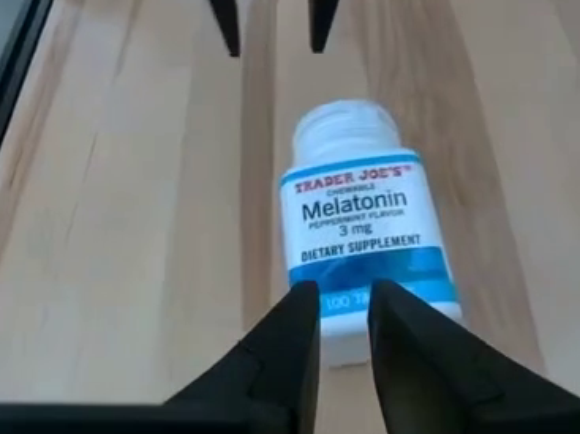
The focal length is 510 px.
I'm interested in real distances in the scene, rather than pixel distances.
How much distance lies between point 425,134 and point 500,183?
0.123ft

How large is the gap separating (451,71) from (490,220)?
78 millimetres

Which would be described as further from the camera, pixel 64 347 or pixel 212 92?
pixel 212 92

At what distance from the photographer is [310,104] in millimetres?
236

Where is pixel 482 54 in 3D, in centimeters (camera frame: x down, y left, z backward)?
(-7.5, -8.9, -23.2)

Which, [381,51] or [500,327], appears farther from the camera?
[381,51]

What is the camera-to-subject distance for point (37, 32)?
12.11 inches

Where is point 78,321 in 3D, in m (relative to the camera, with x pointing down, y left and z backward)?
(0.041, 0.083, -0.202)

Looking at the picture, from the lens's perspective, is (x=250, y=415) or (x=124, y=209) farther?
(x=124, y=209)

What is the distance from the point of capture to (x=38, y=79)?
284 mm

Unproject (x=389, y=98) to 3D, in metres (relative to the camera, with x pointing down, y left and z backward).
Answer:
(-0.053, -0.045, -0.229)

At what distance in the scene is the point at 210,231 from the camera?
211 millimetres

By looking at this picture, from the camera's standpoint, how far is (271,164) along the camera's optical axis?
0.223m

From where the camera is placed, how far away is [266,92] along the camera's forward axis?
245 millimetres

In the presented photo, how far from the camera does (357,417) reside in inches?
6.47

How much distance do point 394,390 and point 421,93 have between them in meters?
0.170

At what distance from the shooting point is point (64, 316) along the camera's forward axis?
204 mm

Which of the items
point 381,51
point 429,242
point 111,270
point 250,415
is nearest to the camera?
point 250,415

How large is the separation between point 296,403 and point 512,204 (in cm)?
15.8

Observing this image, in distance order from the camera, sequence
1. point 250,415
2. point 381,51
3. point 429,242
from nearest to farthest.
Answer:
point 250,415
point 429,242
point 381,51

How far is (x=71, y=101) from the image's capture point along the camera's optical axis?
0.269 m

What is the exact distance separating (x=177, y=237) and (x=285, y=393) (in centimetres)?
16.0

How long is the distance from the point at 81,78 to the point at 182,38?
0.193 feet
